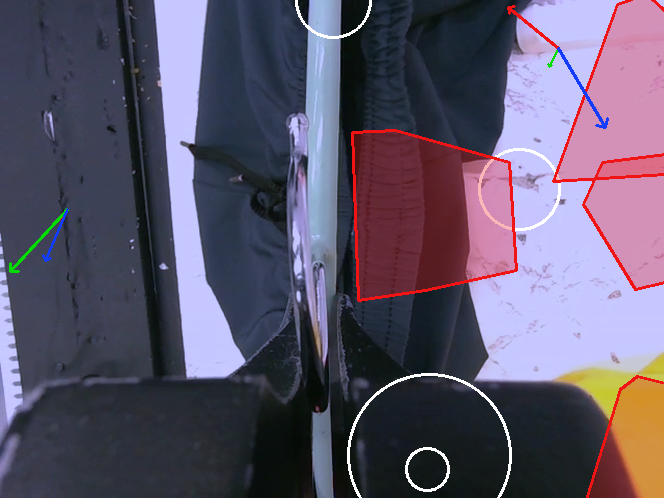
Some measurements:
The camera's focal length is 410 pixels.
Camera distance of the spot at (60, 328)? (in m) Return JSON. {"result_m": 0.341}
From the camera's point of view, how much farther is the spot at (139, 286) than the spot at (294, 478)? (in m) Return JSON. {"result_m": 0.283}
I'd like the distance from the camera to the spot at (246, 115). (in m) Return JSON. {"result_m": 0.298}
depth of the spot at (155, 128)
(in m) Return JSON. {"result_m": 0.338}
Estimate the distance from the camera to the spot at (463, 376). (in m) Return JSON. {"result_m": 0.332}
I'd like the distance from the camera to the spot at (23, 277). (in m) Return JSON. {"result_m": 0.337}
